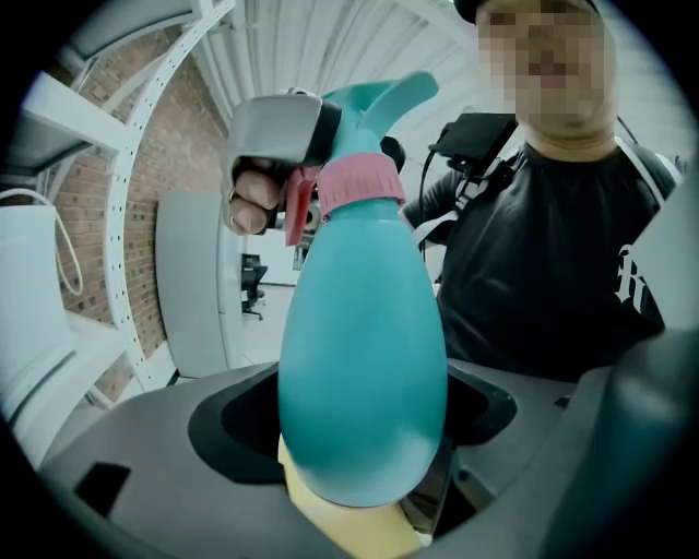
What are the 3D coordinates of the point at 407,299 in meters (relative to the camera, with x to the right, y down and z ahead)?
(0.022, 0.008, 0.066)

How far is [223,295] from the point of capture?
979 millimetres

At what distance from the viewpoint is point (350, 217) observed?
7.9cm

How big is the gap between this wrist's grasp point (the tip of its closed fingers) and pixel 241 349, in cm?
187.4

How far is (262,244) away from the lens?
347.6 cm

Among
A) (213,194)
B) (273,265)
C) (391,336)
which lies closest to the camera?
(391,336)

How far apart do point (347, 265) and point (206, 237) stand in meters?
1.265

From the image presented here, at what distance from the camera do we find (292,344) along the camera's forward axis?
69 mm

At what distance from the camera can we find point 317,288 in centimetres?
7.1

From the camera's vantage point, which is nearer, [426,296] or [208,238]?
[426,296]

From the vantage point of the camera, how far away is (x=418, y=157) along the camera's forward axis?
2.195 meters

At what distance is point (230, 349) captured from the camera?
108.8 cm

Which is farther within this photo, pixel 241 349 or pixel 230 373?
pixel 241 349

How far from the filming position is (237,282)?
52.89 inches

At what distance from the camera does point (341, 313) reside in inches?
2.54

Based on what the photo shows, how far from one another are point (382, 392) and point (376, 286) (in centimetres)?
4.1

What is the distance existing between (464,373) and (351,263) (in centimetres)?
7.3

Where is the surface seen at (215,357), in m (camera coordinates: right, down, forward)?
(-1.126, 0.628, 1.027)

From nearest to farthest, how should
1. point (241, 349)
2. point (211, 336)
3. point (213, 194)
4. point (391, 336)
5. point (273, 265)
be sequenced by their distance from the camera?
point (391, 336), point (213, 194), point (211, 336), point (241, 349), point (273, 265)

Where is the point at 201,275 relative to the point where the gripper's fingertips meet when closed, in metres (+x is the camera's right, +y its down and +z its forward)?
(-1.051, -0.083, 0.774)

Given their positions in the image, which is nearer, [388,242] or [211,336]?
[388,242]

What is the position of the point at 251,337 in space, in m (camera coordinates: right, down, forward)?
(-1.267, 0.711, 1.771)

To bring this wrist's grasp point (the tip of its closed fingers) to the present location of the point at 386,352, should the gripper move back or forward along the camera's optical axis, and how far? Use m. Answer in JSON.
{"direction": "back", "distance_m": 0.051}

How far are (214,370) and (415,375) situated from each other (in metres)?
1.718

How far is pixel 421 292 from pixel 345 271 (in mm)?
35

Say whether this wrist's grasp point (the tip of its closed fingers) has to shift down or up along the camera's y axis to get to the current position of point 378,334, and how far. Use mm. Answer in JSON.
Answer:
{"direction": "up", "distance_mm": 33}

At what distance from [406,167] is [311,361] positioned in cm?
335.0
